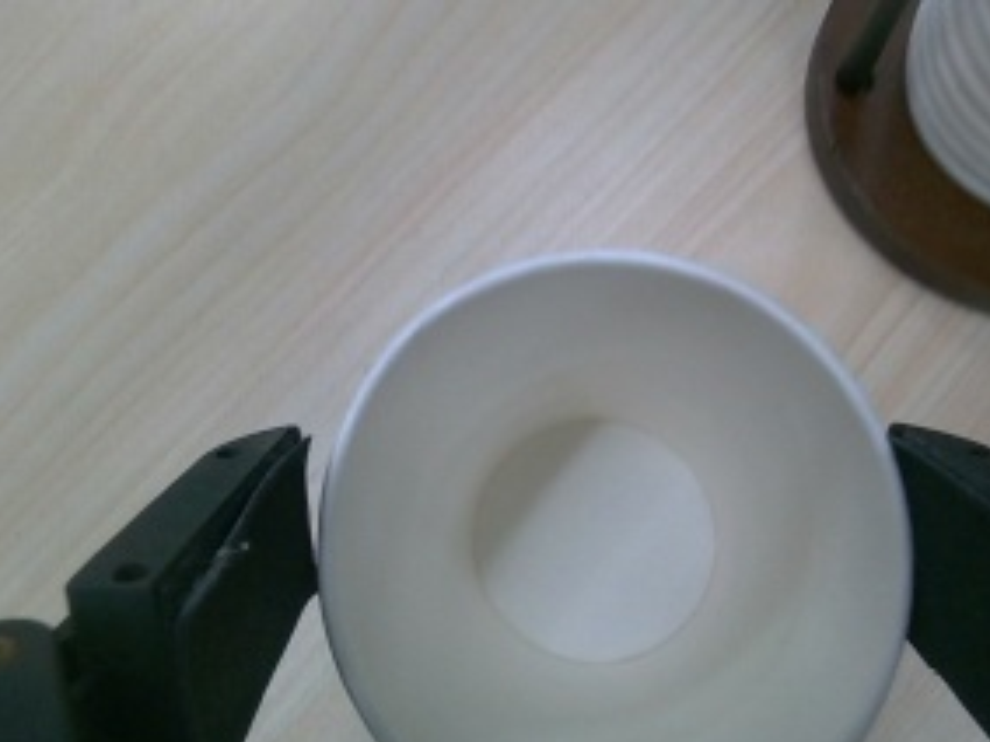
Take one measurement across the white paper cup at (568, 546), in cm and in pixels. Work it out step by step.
True size ≈ 6.6 cm
Opposite edges: (323, 546), (907, 546)
Size in the image = 907 − 323 = 584 px
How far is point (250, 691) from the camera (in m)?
0.076
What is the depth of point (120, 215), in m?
0.187
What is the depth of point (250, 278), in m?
0.183
